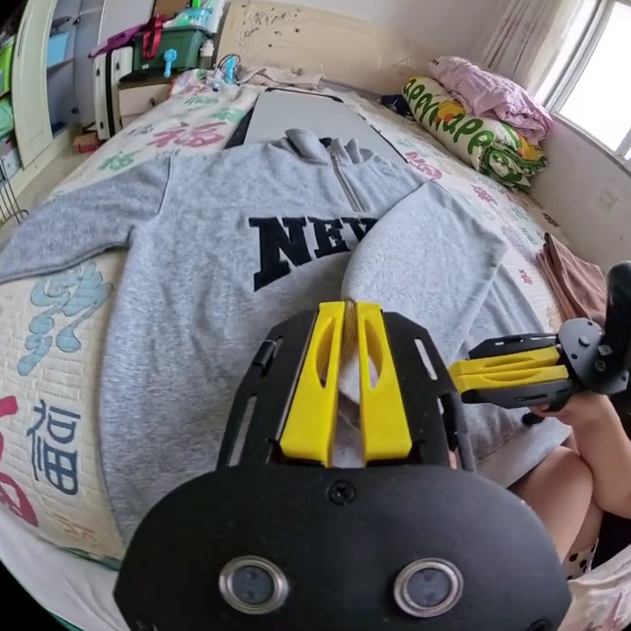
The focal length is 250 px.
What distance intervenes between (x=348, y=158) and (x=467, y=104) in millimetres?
1331

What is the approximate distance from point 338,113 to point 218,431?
1441 mm

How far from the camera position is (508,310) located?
423 mm

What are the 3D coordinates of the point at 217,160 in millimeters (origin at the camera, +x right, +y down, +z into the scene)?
(-254, -375, 518)

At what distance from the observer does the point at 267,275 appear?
13.92 inches

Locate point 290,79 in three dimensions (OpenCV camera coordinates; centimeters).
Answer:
(-25.8, -178.4, 135.9)

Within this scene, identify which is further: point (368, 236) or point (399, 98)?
point (399, 98)

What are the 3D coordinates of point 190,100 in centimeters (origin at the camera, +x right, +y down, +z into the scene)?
(-69.8, -108.2, 89.6)

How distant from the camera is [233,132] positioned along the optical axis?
26.33 inches

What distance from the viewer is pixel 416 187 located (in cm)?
61.8

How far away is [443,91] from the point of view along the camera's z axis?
1.199 metres

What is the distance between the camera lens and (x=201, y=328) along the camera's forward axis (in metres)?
0.299

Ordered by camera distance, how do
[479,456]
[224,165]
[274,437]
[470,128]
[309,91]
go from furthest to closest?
[309,91]
[470,128]
[224,165]
[479,456]
[274,437]

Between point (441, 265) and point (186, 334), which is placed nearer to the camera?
point (186, 334)

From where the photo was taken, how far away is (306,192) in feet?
1.602

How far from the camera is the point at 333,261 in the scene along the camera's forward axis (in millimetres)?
386

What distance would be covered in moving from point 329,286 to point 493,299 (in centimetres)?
35.3

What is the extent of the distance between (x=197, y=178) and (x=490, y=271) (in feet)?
2.332

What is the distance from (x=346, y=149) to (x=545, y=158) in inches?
66.72

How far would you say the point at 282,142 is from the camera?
57.7cm

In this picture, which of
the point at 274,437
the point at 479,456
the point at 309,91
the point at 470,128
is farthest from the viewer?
the point at 309,91

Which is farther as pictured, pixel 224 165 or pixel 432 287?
pixel 224 165

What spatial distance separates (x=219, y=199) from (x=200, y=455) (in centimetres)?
42.8
